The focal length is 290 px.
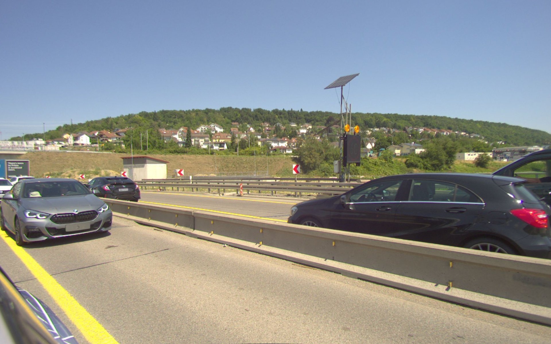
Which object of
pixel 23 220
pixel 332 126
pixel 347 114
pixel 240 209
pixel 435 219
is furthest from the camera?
pixel 332 126

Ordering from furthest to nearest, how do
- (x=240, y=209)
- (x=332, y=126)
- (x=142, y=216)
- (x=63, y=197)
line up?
(x=332, y=126) → (x=240, y=209) → (x=142, y=216) → (x=63, y=197)

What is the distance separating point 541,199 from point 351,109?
11656 millimetres

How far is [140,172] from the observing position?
50.2 m

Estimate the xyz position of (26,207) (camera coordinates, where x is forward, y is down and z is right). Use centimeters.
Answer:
(685, 85, -585)

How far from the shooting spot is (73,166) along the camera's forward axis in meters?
80.0

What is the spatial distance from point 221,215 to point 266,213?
1726 millimetres

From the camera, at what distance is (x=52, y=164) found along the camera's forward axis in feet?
257

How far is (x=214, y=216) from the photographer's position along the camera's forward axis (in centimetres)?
1054

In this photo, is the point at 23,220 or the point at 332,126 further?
the point at 332,126

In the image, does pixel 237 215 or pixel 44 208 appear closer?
pixel 44 208

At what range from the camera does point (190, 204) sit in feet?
48.7

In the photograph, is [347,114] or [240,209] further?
[347,114]

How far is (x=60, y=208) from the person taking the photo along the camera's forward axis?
276 inches

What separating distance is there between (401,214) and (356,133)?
1105 cm

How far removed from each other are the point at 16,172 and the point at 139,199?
118 ft

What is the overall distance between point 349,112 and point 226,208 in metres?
7.63

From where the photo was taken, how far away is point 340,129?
48.1 ft

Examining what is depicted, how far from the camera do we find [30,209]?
6.76m

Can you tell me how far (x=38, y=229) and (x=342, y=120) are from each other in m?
12.7

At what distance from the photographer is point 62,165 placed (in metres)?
79.2

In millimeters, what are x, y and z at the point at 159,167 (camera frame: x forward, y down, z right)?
(52325, -666, -20450)

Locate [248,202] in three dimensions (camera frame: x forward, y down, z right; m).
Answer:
(15.13, 1.62, -1.22)
